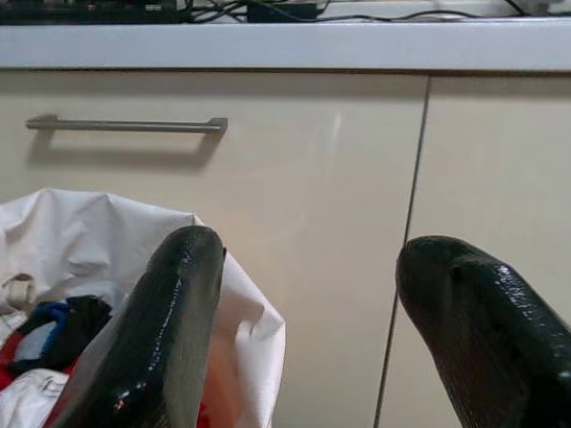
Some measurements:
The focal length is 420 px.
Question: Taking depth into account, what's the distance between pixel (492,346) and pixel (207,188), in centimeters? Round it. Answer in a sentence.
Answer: The vector from pixel (492,346) to pixel (207,188) has a length of 38 cm.

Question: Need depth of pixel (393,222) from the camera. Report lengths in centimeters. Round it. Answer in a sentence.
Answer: The camera sees pixel (393,222) at a depth of 41 cm.

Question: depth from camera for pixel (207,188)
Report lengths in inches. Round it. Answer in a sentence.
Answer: In camera coordinates, pixel (207,188) has a depth of 17 in.

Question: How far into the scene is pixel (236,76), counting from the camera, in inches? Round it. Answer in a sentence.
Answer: From the viewpoint of this photo, pixel (236,76) is 15 in away.

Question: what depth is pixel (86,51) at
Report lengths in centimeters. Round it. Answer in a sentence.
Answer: The camera sees pixel (86,51) at a depth of 39 cm.

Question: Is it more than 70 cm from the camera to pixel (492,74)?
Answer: no

